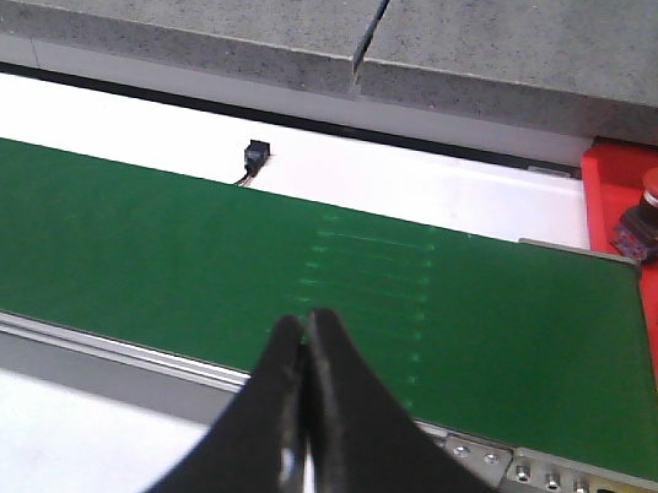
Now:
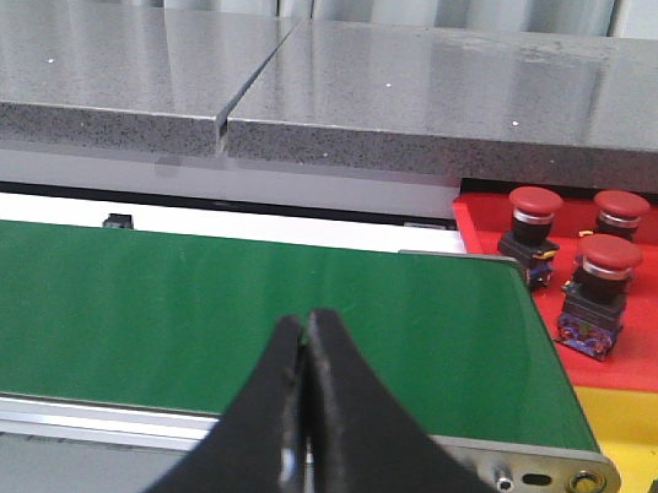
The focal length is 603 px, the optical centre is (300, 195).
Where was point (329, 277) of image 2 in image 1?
[450, 265]
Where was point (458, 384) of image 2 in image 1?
[555, 397]
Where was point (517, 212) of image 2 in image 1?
[647, 195]
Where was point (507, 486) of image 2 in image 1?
out of view
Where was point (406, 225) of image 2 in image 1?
[530, 169]
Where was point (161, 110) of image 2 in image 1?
[300, 46]
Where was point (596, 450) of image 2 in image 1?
out of view
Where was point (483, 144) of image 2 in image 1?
[627, 106]
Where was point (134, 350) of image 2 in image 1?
hidden
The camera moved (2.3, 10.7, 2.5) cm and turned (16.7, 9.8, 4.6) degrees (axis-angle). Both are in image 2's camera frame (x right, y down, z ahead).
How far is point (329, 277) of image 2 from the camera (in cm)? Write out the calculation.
Match in image 1: (450, 265)
Lens distortion: small
With the camera's turn undone = (450, 265) rotated by (-16.7, -9.8, -4.6) degrees = (363, 441)
Parallax in y = 441 - 277 = 164 px
Pixels from centre = 441 - 195 = 246 px
Depth = (focal length × move down - pixels from centre × move ahead) / parallax = (603 × 10.7 - 246 × 2.5) / 164 = (6452.1 - 615) / 164 = 5837.1 / 164 = 35.6 cm
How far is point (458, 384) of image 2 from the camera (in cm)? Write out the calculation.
Match in image 1: (555, 397)
Lens distortion: small
With the camera's turn undone = (555, 397) rotated by (-16.7, -9.8, -4.6) degrees = (491, 579)
Parallax in y = 579 - 384 = 195 px
Pixels from centre = 579 - 195 = 384 px
Depth = (focal length × move down - pixels from centre × move ahead) / parallax = (603 × 10.7 - 384 × 2.5) / 195 = (6452.1 - 960) / 195 = 5492.1 / 195 = 28.2 cm
